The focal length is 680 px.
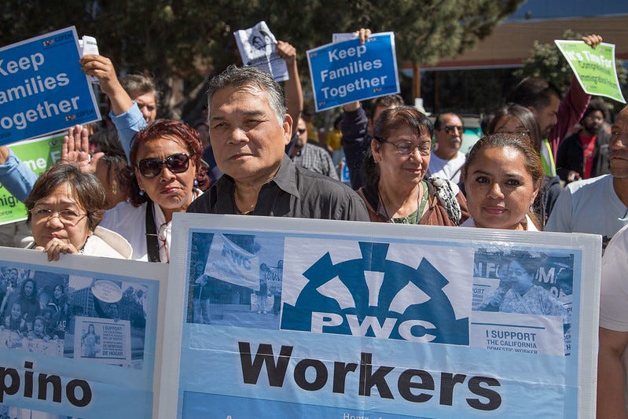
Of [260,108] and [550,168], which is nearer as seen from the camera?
[260,108]

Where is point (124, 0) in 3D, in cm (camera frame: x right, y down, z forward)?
(-307, -339, 1095)

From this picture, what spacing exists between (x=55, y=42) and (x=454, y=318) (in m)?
2.68

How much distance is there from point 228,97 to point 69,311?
2.80 feet

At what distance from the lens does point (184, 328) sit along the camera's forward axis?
195 centimetres

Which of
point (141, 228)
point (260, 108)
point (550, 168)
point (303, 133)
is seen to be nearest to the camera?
point (260, 108)

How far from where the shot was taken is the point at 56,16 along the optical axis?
37.0 feet

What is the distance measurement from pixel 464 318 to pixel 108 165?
2380mm

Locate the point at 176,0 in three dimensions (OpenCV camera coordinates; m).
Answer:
(-2.28, -3.46, 11.17)

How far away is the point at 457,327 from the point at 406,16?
10.5 meters

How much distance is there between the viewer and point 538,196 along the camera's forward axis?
11.0 feet

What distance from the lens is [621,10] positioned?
25828 millimetres

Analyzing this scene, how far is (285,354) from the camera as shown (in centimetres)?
189

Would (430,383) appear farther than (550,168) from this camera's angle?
No

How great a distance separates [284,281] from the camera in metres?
1.92

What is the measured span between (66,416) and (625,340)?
1.70m

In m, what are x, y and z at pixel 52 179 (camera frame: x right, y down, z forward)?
(-1.01, -0.12, 2.61)

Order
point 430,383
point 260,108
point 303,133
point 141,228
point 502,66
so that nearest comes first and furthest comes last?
point 430,383 → point 260,108 → point 141,228 → point 303,133 → point 502,66

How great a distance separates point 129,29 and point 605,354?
10949 millimetres

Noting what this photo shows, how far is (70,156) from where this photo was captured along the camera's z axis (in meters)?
3.77

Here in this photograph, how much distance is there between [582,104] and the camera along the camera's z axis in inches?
186

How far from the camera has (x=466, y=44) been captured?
15578 millimetres

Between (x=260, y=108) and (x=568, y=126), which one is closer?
(x=260, y=108)
